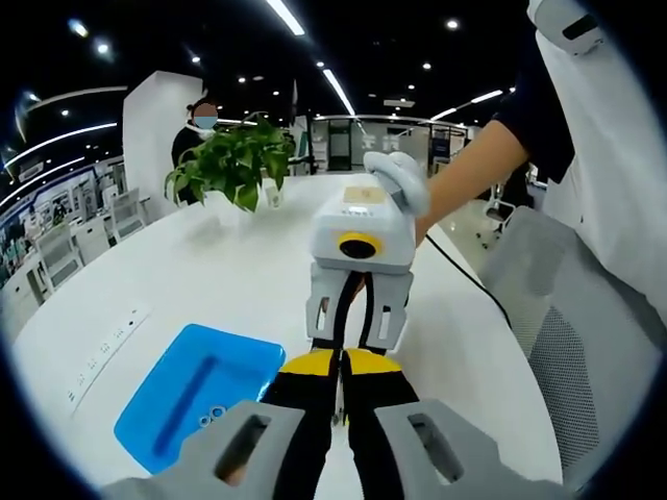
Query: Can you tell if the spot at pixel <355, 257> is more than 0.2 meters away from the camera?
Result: No
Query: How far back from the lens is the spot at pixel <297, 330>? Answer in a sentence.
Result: The distance between the lens and the spot at pixel <297, 330> is 0.265 meters.
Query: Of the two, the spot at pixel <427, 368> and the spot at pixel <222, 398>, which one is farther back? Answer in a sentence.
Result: Of the spot at pixel <427, 368> and the spot at pixel <222, 398>, the more remote from the camera is the spot at pixel <427, 368>.
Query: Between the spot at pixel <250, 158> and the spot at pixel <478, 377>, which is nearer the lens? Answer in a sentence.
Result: Of the spot at pixel <478, 377> and the spot at pixel <250, 158>, the camera is closer to the spot at pixel <478, 377>.
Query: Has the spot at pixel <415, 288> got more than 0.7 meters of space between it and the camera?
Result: No
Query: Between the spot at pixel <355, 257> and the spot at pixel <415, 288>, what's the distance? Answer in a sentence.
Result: The distance from the spot at pixel <355, 257> to the spot at pixel <415, 288> is 0.233 meters.
